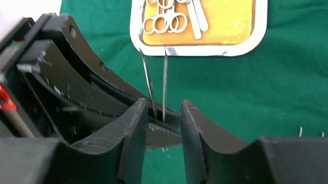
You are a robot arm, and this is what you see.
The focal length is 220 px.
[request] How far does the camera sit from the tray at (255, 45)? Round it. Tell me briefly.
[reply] From where the picture was taken, the tray at (255, 45) is about 26 centimetres away.
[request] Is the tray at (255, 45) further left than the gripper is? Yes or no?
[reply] no
